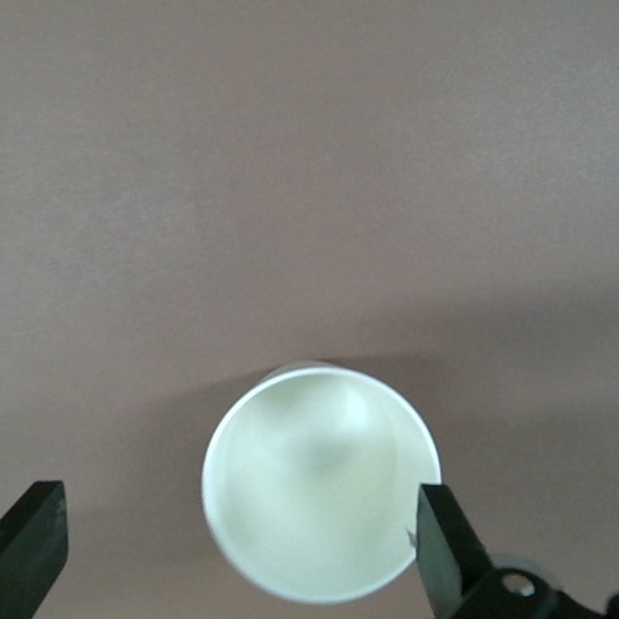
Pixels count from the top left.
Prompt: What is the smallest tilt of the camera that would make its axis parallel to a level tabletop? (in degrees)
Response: 85 degrees

